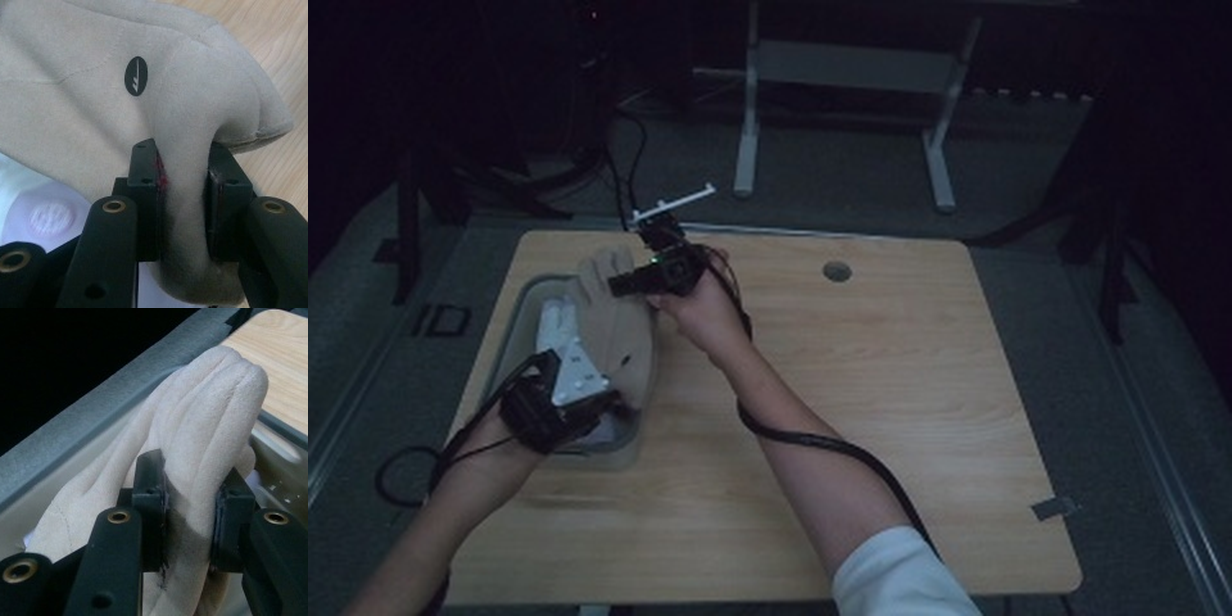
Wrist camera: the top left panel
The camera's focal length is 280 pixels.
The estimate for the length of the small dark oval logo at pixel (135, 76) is 16 millimeters.
